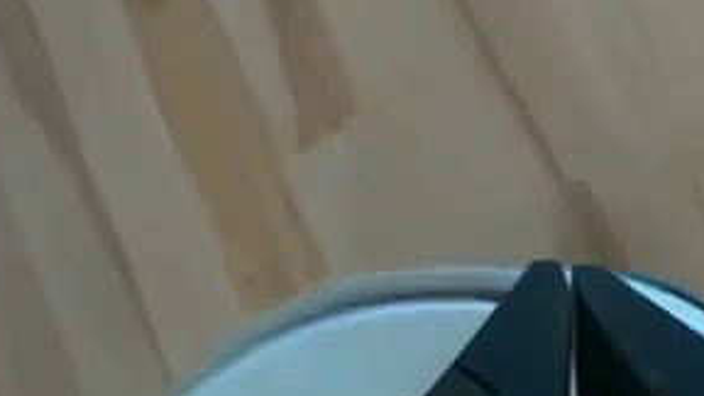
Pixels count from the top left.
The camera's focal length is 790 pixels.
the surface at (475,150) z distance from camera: 0.311 m.
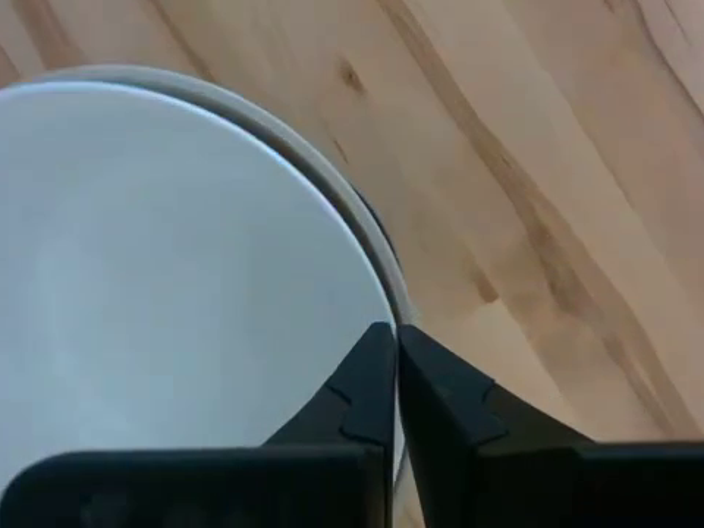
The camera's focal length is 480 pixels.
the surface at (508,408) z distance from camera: 0.068 m.
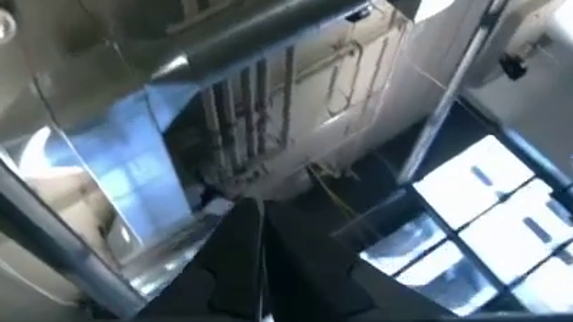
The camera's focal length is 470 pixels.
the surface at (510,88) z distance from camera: 4.755 m.
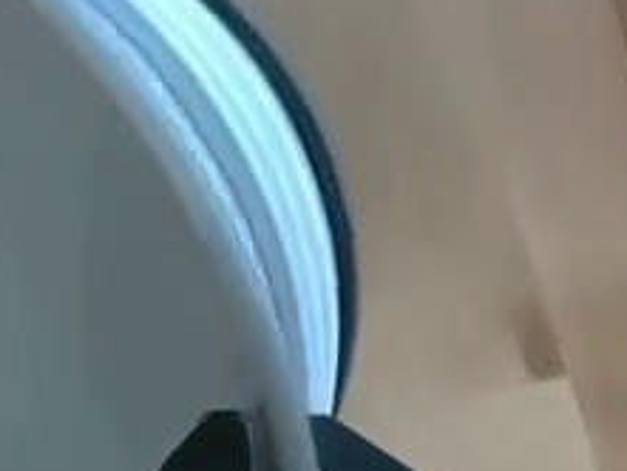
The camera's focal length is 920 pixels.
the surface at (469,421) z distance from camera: 0.251 m.
